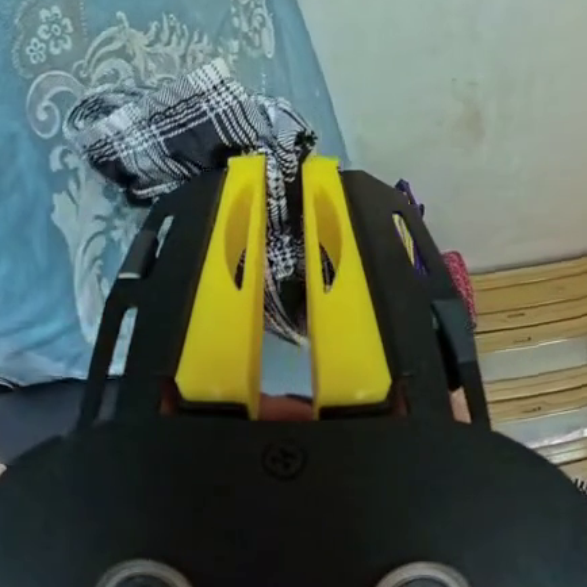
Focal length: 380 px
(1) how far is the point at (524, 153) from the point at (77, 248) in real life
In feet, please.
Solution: 5.4
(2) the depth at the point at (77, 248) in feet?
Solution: 0.9
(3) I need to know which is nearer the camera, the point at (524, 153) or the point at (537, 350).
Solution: point at (524, 153)
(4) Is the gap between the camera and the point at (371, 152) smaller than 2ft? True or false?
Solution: False
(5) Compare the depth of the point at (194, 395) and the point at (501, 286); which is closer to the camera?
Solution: point at (194, 395)
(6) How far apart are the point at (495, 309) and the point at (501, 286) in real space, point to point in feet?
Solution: 0.5
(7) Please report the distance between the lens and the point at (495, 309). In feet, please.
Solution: 6.8
